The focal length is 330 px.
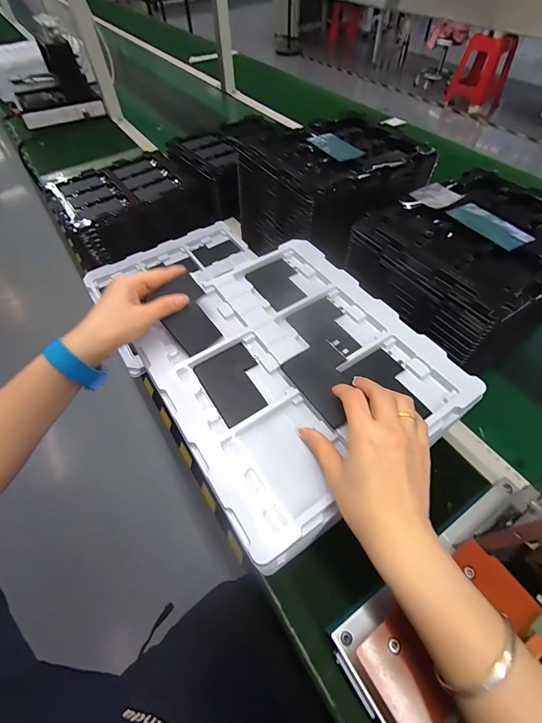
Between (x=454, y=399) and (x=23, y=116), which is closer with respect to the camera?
(x=454, y=399)

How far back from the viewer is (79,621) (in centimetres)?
67.5

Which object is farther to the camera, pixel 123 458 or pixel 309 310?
pixel 123 458

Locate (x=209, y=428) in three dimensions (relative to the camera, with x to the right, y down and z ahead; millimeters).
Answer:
(-60, 66, 320)

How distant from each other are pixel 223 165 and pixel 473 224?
1.656 ft

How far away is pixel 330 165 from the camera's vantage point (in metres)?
0.526

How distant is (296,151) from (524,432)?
563mm

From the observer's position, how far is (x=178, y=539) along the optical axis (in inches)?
32.04

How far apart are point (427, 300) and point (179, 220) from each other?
528mm

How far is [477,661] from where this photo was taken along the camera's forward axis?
0.182 metres

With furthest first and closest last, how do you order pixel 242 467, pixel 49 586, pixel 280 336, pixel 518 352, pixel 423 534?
1. pixel 49 586
2. pixel 518 352
3. pixel 280 336
4. pixel 242 467
5. pixel 423 534

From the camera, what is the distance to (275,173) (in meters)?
0.509

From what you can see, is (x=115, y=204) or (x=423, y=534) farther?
(x=115, y=204)

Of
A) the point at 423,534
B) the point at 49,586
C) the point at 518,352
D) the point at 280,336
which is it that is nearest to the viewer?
the point at 423,534

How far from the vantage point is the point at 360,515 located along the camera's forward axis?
0.237m

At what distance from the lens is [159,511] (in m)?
0.805

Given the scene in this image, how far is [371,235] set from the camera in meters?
0.418

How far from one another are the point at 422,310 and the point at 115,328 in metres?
0.351

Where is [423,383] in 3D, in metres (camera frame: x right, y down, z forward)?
(0.163, 0.024, 0.348)

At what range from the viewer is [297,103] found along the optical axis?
1696mm

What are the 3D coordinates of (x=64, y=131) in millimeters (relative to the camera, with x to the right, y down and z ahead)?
(-686, -761, 1086)

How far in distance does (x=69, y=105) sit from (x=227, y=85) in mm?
559

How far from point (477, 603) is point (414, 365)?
0.217 meters
